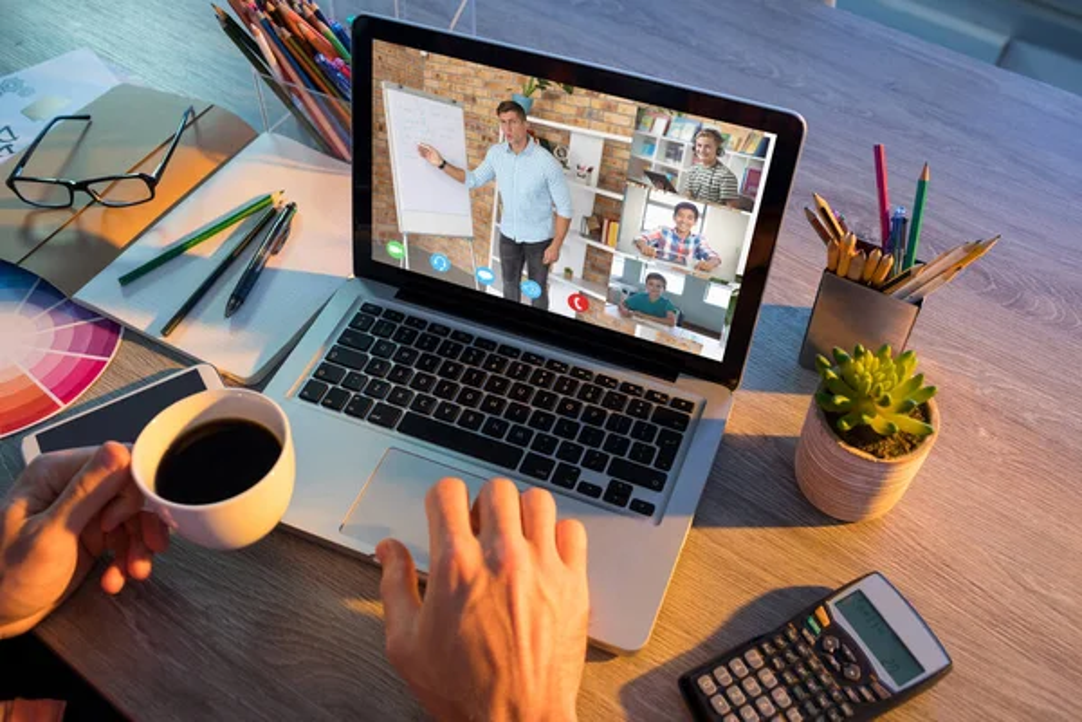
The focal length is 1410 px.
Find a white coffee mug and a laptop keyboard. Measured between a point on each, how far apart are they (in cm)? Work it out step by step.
White coffee mug: pixel (233, 509), depth ≈ 81.1 cm
Laptop keyboard: pixel (505, 408), depth ≈ 95.2 cm
Gap across the image ≈ 16.3 cm
Depth gap = 95.2 − 81.1 = 14.1 cm
Distance = √(gap across the image² + depth gap²) = √(16.3² + 14.1²) = 21.6 cm
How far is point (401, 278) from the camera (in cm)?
101.7
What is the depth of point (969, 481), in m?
0.955
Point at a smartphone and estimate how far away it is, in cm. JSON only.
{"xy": [121, 414], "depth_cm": 95.0}
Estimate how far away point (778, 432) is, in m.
0.979
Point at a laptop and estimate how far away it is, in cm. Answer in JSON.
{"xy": [520, 358], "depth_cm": 98.1}
